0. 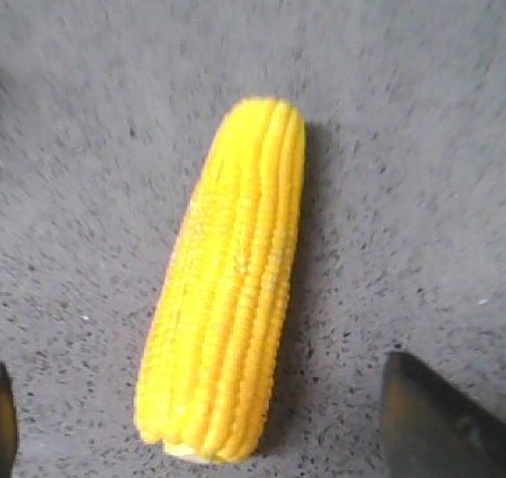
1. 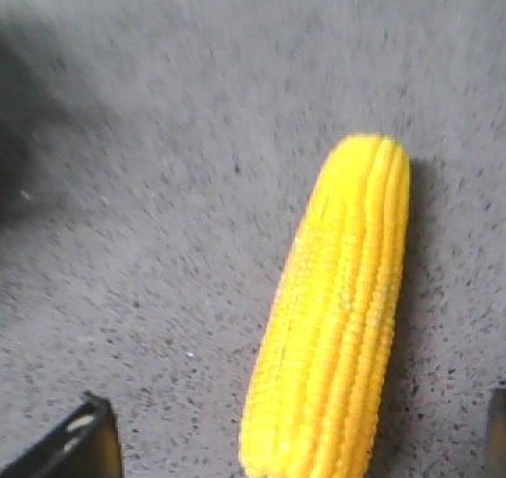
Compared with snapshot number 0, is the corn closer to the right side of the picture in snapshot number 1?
yes

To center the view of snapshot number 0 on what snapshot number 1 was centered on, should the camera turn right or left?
left

